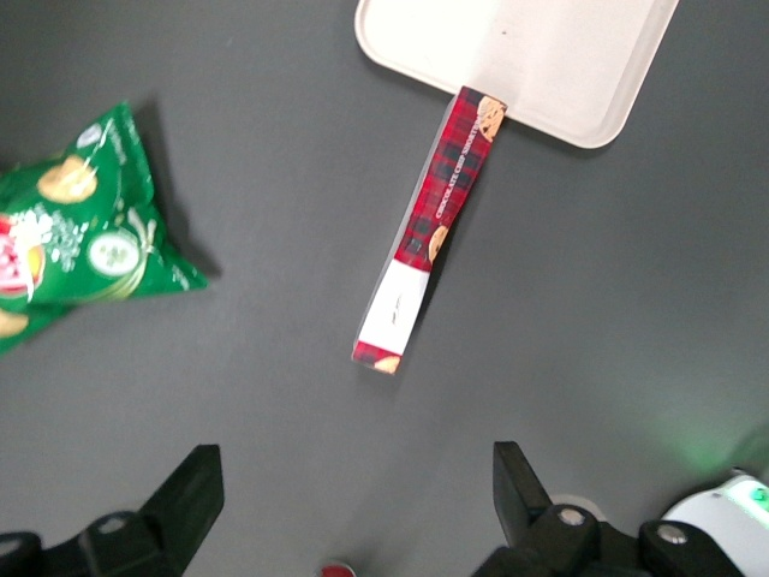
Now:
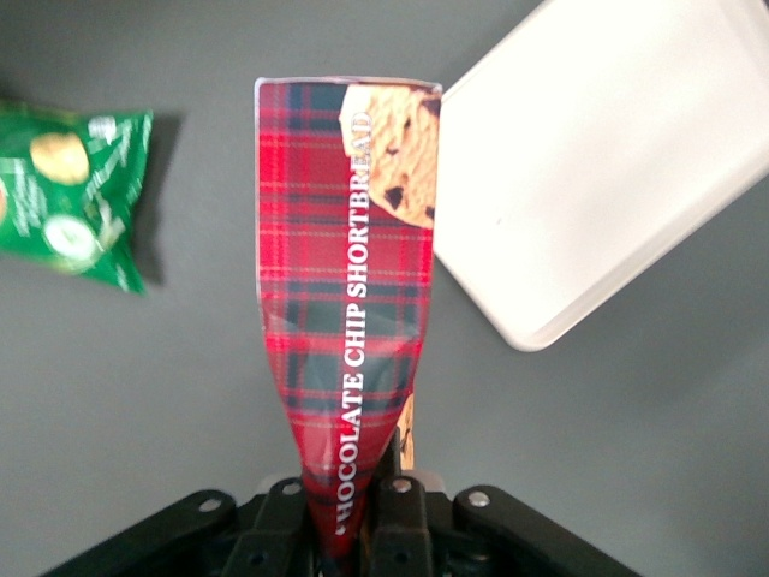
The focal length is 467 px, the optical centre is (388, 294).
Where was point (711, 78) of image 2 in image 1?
out of view
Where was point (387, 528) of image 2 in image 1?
on the gripper
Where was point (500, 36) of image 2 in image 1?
out of view
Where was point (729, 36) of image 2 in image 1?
out of view
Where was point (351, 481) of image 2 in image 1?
moved
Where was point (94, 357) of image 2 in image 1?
[193, 372]
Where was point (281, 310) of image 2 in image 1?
moved
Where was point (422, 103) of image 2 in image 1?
moved
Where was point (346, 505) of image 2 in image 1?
moved
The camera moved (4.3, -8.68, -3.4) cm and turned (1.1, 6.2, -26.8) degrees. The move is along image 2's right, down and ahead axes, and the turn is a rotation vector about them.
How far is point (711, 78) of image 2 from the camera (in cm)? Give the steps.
In image 1: out of view, so can't triangulate
Estimated depth ≈ 45.4 cm
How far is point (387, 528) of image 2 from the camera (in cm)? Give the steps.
In image 1: it moves with the camera, so can't triangulate
Estimated depth ≈ 9.3 cm
